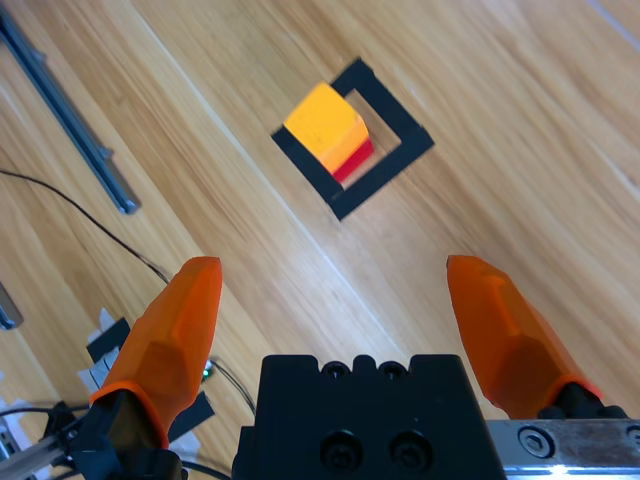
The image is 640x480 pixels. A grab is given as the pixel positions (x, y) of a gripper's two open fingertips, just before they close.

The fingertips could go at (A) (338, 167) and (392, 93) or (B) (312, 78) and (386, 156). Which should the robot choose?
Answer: B

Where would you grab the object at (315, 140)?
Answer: [[302, 164], [362, 104]]

